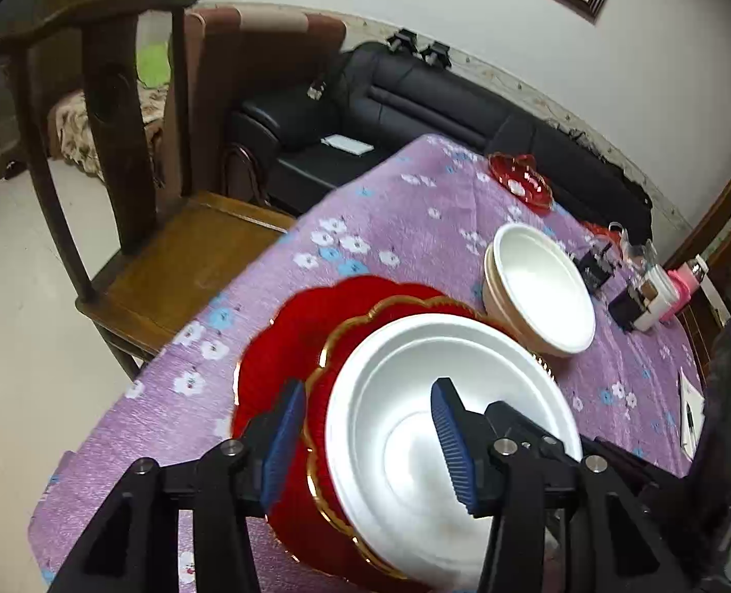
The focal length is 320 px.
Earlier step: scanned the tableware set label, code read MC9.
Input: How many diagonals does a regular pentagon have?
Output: A regular pentagon has five diagonals.
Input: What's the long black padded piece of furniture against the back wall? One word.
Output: Sofa
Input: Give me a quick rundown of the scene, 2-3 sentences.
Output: A table with a floral cloth holds red gold-edged plates, white bowls and a few small items toward the far right. A black two-finger gripper with blue pads is over the largest bowl. A wooden chair stands to the left and a black sofa is against the wall behind.
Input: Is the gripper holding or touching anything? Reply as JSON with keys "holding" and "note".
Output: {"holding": null, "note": "jaws are open on either side of the big bowl's rim, no clear grip or contact visible"}
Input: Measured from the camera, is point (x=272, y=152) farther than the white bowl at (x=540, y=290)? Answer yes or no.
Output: yes
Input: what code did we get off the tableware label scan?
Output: The code was MC9.
